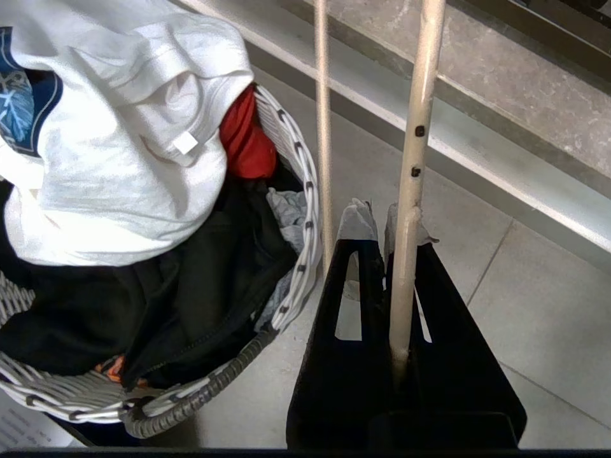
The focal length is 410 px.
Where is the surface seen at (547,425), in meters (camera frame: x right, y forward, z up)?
(0.393, 0.630, -0.321)

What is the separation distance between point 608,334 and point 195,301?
0.677 meters

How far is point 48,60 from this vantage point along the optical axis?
0.804 ft

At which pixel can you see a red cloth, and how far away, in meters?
(244, 136), 0.403 meters

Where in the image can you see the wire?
(419, 130)

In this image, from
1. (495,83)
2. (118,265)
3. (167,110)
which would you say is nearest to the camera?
(167,110)

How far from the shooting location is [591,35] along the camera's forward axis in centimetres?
39.3

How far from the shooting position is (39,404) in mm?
356

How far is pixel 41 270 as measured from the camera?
425mm

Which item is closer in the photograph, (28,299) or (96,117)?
(96,117)

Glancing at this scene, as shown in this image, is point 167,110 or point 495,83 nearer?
point 167,110

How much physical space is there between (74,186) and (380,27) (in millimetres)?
365

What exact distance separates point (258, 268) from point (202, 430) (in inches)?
18.97

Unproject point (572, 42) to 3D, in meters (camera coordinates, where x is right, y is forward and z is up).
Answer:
(0.276, 0.399, 0.194)

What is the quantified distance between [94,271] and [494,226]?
59.4cm

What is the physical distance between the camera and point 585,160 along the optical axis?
0.426 m

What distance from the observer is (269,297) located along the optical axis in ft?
1.203

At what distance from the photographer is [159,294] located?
1.234 feet

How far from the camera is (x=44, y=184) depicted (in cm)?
27.3
